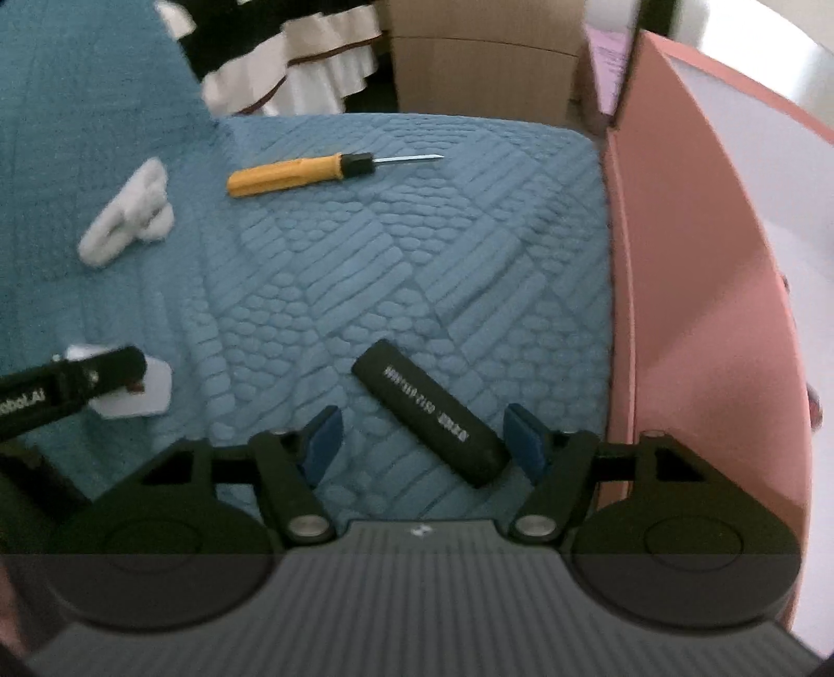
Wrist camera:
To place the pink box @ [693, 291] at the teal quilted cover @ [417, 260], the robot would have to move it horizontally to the left in the image.
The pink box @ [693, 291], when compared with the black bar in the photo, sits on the right.
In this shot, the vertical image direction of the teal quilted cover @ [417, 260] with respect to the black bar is up.
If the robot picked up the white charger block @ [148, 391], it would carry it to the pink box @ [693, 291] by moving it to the right in the frame.
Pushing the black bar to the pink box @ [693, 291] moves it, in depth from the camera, closer
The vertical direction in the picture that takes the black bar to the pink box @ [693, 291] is up.
